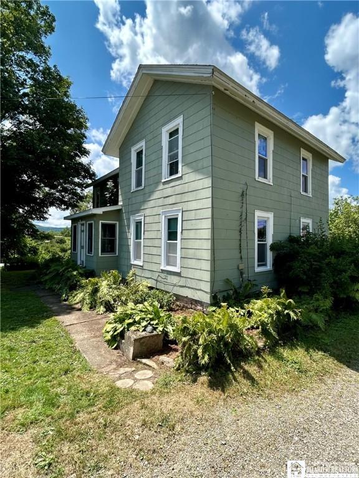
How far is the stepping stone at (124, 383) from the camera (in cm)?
329.7
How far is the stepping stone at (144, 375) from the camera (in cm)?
352.9
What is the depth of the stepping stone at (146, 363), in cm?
387.7
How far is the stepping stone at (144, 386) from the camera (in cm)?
324.8
